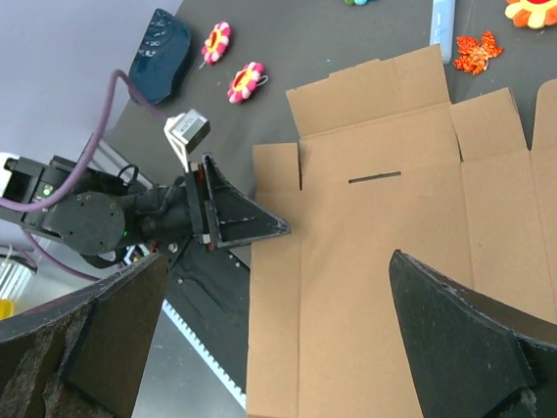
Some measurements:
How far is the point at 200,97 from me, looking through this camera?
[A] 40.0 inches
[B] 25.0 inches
[B]
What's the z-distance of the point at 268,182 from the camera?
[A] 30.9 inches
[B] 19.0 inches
[B]
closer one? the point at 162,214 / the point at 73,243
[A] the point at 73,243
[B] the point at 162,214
[A]
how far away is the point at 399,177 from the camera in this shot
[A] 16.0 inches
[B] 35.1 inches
[A]
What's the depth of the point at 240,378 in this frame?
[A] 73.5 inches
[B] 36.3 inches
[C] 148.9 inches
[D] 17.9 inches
[D]
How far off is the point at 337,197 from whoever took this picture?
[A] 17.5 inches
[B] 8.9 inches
[A]
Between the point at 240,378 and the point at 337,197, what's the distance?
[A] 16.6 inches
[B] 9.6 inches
[B]
